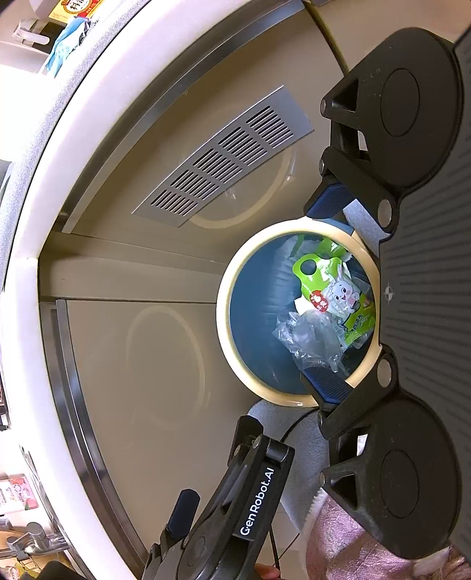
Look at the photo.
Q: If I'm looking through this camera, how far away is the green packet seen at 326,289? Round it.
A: 52cm
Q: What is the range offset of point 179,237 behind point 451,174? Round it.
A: 37cm
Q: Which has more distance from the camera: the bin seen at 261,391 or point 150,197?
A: The bin seen at 261,391
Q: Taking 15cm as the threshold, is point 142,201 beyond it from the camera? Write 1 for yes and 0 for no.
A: 1
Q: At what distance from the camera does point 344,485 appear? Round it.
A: 7cm
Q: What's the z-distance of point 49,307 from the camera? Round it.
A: 27cm
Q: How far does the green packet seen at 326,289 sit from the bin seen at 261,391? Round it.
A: 24cm
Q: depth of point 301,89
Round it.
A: 20cm
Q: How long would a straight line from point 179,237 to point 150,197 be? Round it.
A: 11cm
